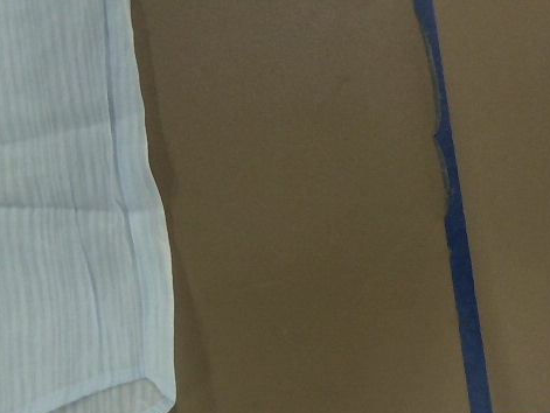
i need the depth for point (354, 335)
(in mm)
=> approximately 253 mm
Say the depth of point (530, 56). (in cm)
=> approximately 27.0 cm
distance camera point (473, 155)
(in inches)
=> approximately 10.4 in
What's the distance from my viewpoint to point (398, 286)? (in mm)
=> approximately 256 mm
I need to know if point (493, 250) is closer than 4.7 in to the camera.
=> no
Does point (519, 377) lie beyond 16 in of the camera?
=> no
